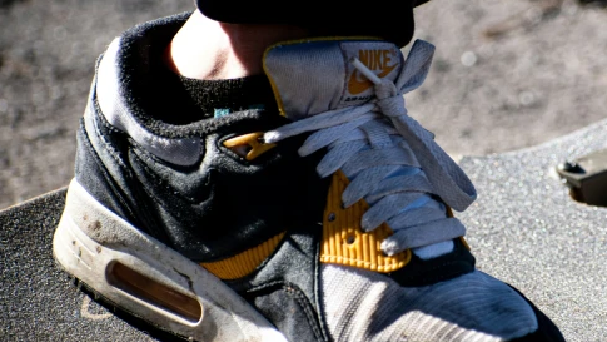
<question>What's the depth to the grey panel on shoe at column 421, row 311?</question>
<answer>roughly 59.6 centimetres</answer>
